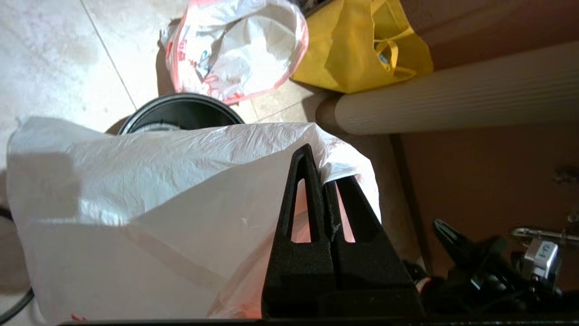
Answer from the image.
Query: So how far away from us is pixel <476, 117> in this picture? Round it.
Result: The z-distance from the camera to pixel <476, 117> is 63 centimetres.
Query: Work out how far pixel <541, 35> is from the camera's viewpoint. Round it.
Result: Seen from the camera, pixel <541, 35> lies at a depth of 71 centimetres.
Query: Tell me the distance from the viewpoint to pixel <551, 36>. Round it.
Result: The distance between the lens and pixel <551, 36> is 70 centimetres.
Query: Estimate the distance from the camera to pixel <379, 150>. Round it.
Result: The scene depth at pixel <379, 150> is 127 centimetres.
Query: Distance of pixel <363, 56> from camera < 40 centimetres? Yes or no?
Result: no
Query: In this picture, how far from the camera is pixel <169, 88>? Round it.
Result: Pixel <169, 88> lies at roughly 77 centimetres from the camera.
Query: Please report the distance between the lens and pixel <565, 224>. Round it.
Result: Pixel <565, 224> sits 88 centimetres from the camera.
Query: what's the real distance pixel <379, 150> to pixel <476, 117>
Round it.
Result: A straight line from pixel <379, 150> to pixel <476, 117> would be 64 centimetres long.
